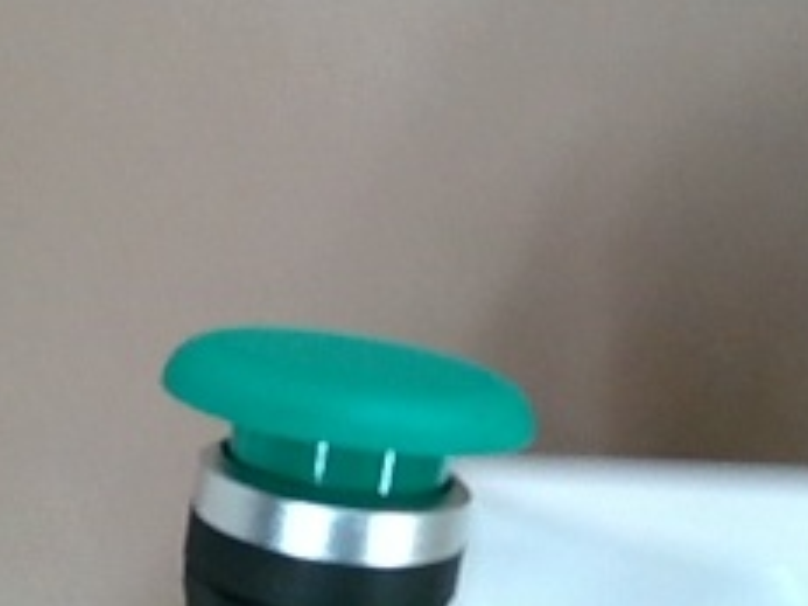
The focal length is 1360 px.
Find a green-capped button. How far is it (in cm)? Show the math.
Location: (344, 418)
Opposite edges: (172, 394), (525, 444)
Apparent span = √((525 - 172)² + (444 - 394)²) = 357 px
Physical span ≈ 3.8 cm
Distance = focal length × physical span / apparent span = 1360 × 3.8 / 357 = 14.5 cm
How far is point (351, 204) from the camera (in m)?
0.366
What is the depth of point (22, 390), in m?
0.397
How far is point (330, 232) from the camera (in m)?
0.369
